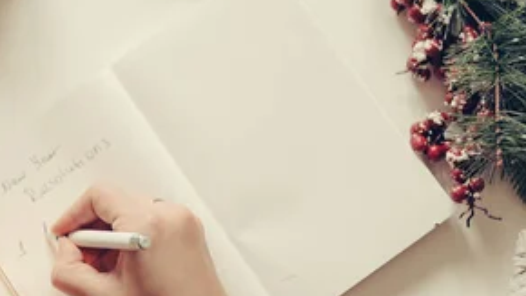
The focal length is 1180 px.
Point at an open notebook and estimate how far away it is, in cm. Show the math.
Position in the image: (216, 160)
Edge pixels: (9, 284), (372, 102)
Size in pixels = sqrt((372 - 9)^2 + (284 - 102)^2) = 406 px
Actual size ≈ 27.0 cm
Depth = focal length * actual size / size in pixels = 1180 * 27.0 / 406 = 78.5 cm
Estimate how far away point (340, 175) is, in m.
0.78
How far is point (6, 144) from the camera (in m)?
0.79
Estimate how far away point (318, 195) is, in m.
0.78
